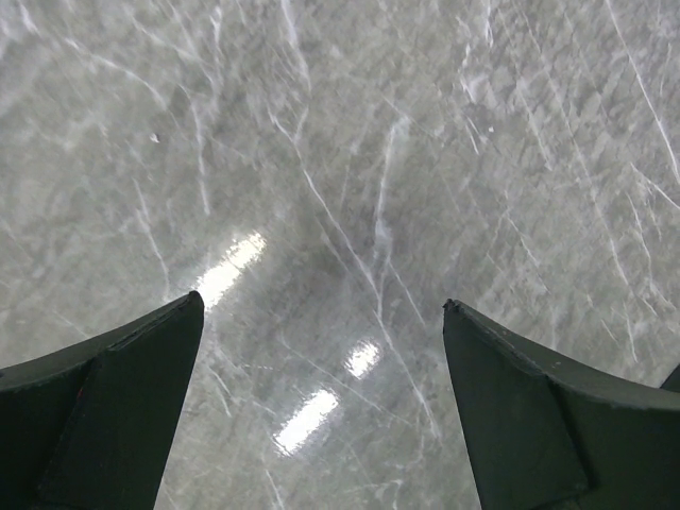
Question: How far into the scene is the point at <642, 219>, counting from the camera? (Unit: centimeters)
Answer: I'd say 34.5 centimeters.

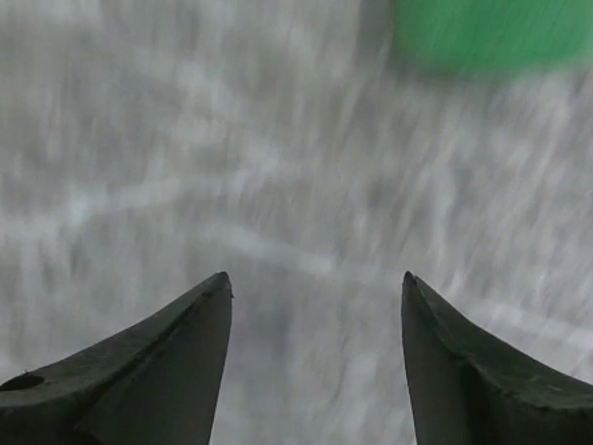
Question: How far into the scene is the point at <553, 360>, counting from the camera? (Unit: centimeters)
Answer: I'd say 28.4 centimeters.

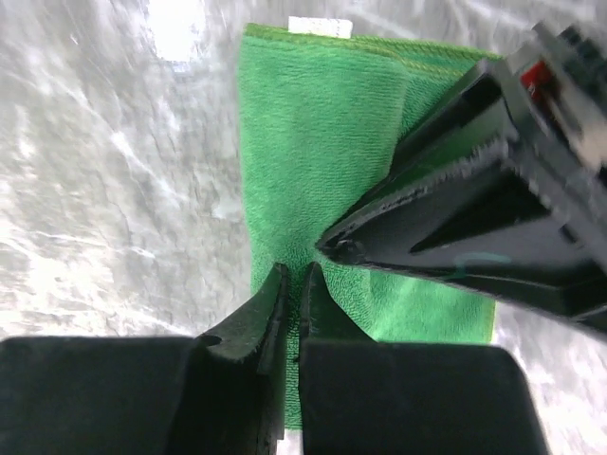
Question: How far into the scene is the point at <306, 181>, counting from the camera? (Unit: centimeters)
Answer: I'd say 12.9 centimeters.

